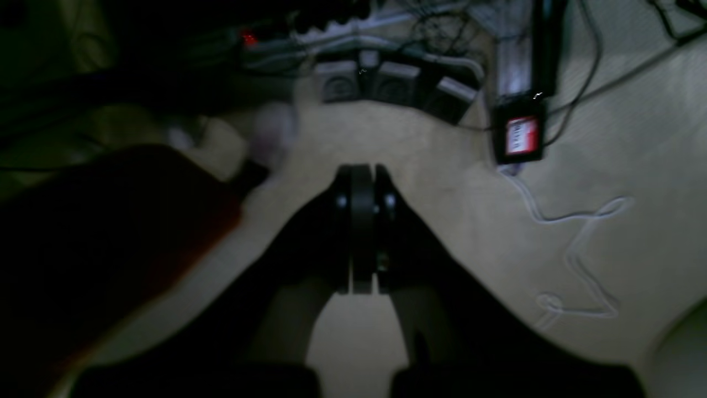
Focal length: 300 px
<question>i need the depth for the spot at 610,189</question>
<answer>Roughly 7.9in.</answer>
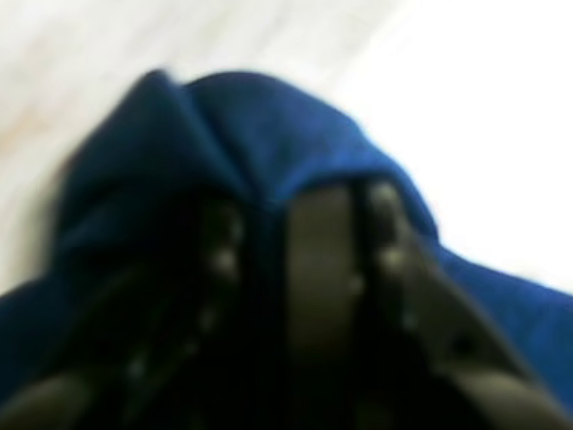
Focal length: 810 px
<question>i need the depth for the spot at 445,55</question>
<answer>Roughly 17.3in.</answer>
